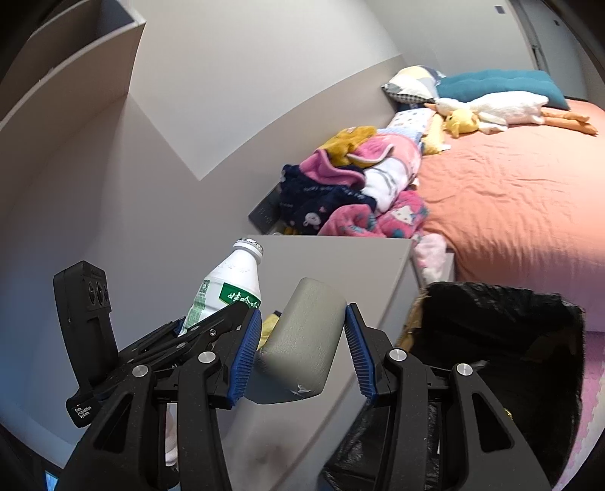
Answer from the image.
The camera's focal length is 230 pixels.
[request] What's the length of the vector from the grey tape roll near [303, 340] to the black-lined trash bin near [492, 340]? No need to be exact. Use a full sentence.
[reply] distance from the grey tape roll near [303, 340] to the black-lined trash bin near [492, 340] is roughly 45 cm
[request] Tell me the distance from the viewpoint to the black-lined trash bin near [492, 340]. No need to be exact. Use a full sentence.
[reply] In this image, the depth of the black-lined trash bin near [492, 340] is roughly 32 cm.
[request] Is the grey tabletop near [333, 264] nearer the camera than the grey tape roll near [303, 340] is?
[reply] No.
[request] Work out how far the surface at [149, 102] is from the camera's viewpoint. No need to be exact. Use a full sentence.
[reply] From the lens, the surface at [149, 102] is about 43 cm away.
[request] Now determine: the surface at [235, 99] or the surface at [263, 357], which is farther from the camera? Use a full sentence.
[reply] Of the surface at [235, 99] and the surface at [263, 357], the one farther from the camera is the surface at [235, 99].
